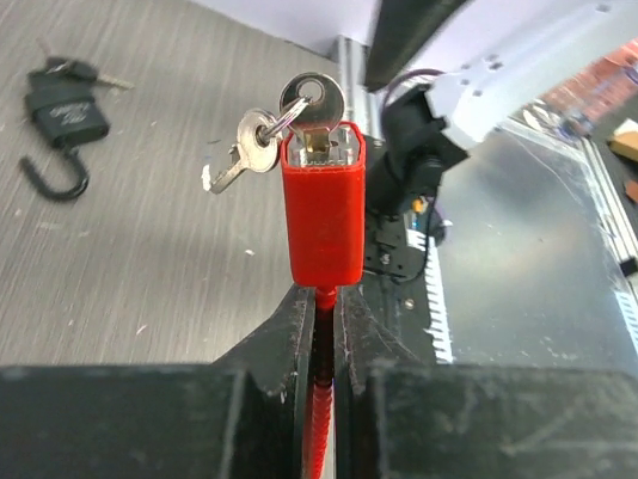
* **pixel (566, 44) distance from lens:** 36.2 centimetres
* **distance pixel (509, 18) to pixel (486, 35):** 3.9 centimetres
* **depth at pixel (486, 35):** 72.0 centimetres
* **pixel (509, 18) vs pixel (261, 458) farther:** Pixel (509, 18)
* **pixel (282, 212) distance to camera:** 49.9 centimetres
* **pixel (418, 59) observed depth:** 75.2 centimetres
